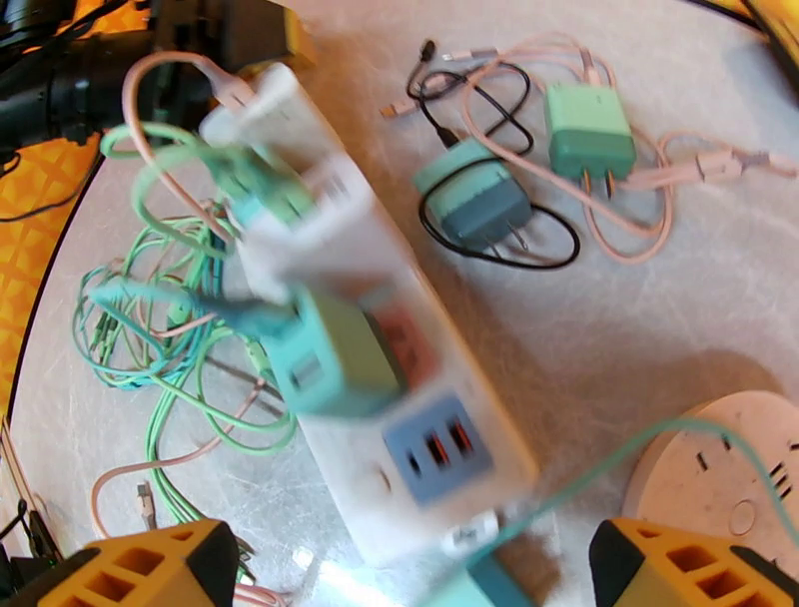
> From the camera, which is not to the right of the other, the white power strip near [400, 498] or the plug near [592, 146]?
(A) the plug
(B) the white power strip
B
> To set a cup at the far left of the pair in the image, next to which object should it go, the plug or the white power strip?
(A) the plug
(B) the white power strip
B
